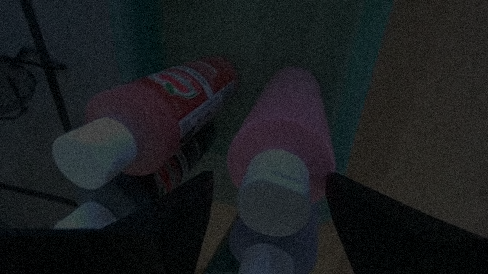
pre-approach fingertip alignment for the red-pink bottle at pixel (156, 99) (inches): left: 2.2; up: 1.2
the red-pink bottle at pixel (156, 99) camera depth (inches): 5.0
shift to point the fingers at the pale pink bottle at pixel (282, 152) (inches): right: 0.2; up: 0.6
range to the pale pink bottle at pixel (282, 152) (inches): 4.1
